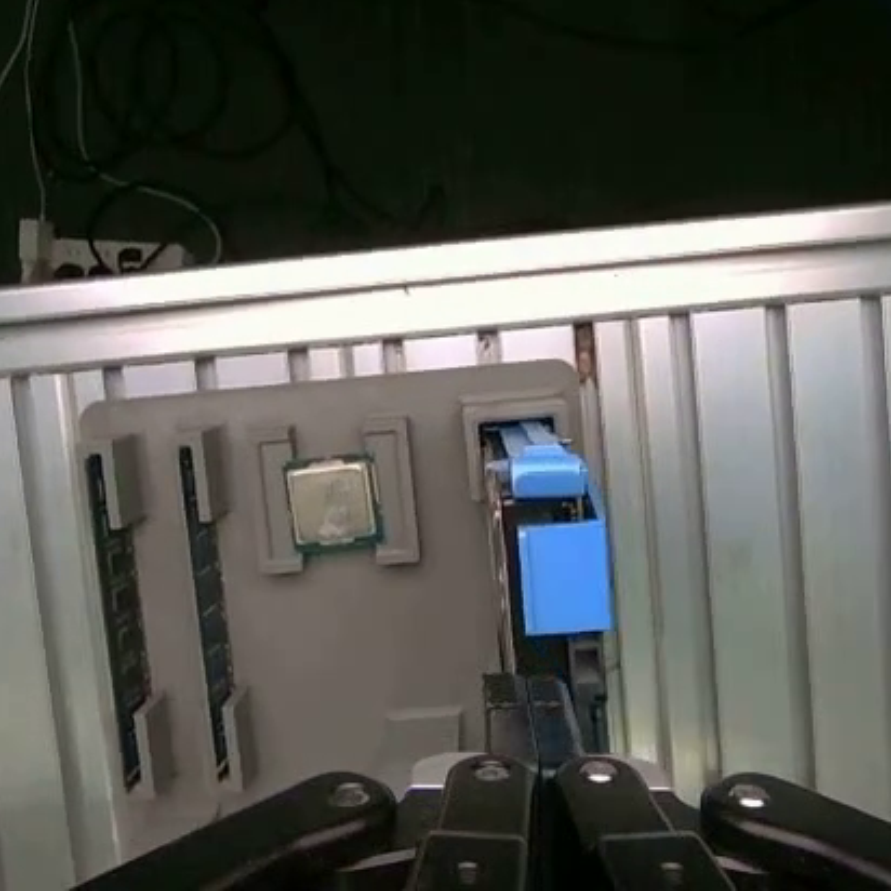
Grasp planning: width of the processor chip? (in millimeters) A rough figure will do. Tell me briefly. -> 35 mm wide.
